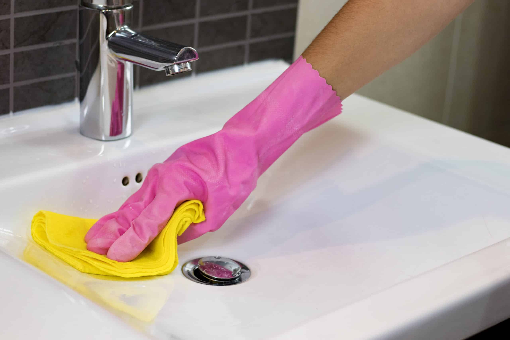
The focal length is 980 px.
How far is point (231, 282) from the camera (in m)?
0.900
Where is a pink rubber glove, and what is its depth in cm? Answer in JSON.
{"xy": [220, 165], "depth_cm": 88.1}
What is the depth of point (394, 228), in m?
0.972
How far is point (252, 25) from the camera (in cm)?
117.4
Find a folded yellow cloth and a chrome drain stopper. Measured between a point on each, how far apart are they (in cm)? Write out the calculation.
Folded yellow cloth: at (93, 263), depth ~ 84.6 cm
Chrome drain stopper: at (216, 271), depth ~ 91.0 cm
Offset across the image ~ 10.4 cm
Depth offset = 91.0 - 84.6 = 6.4 cm
Distance = sqrt(offset across the image**2 + depth offset**2) = sqrt(10.4**2 + 6.4**2) = 12.2 cm
